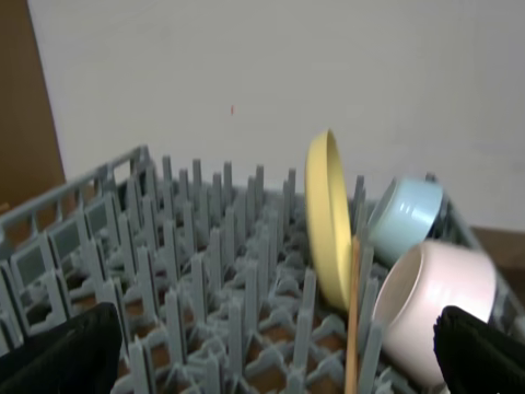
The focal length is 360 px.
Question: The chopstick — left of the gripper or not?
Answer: nope

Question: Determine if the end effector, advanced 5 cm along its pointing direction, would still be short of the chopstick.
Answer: yep

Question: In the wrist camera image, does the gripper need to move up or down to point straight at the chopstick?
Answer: down

